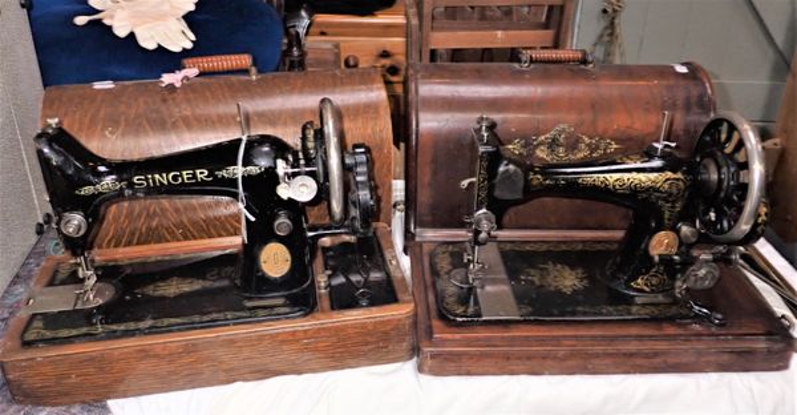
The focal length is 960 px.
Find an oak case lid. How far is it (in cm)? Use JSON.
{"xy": [217, 123], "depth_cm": 122.6}
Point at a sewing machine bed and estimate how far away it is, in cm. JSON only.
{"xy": [203, 295], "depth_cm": 111.0}
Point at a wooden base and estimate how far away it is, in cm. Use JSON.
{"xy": [602, 338], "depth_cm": 109.0}
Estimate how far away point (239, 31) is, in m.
1.52
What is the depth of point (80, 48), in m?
1.43
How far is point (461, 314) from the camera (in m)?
1.10
